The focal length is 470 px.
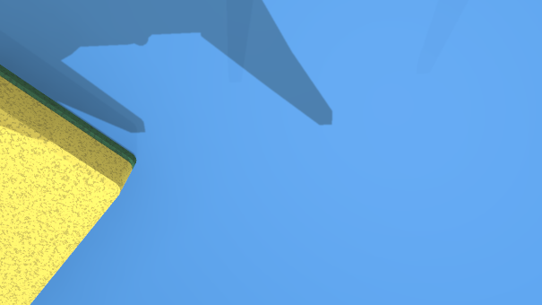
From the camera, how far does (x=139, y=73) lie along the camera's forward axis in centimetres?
18.5

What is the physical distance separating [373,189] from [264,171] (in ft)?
0.160

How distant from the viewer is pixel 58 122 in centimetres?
18.1

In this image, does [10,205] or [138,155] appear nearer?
[10,205]

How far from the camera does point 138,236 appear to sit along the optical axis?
220mm

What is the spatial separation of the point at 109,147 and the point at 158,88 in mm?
32

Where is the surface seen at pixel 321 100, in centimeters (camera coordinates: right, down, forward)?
(2.0, -2.1, 19.1)

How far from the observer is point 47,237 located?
186 millimetres

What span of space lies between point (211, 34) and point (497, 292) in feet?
0.611

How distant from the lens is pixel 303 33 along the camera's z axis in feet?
0.588

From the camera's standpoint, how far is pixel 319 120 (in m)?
0.195

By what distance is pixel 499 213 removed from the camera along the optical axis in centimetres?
21.6

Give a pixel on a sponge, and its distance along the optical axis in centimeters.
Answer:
(37, 187), 17.6 centimeters

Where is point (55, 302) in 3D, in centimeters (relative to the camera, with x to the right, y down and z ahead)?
(-10.8, 7.5, 23.7)

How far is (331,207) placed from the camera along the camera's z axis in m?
0.214

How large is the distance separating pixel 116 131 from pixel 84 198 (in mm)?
32
